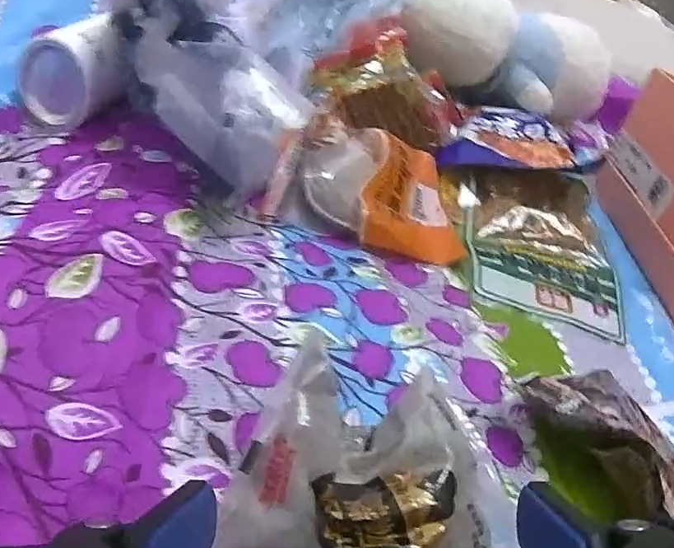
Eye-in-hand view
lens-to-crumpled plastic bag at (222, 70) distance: 27 centimeters
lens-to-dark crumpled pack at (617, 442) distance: 21 centimeters
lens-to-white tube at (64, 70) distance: 30 centimeters
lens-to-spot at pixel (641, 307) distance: 35 centimeters
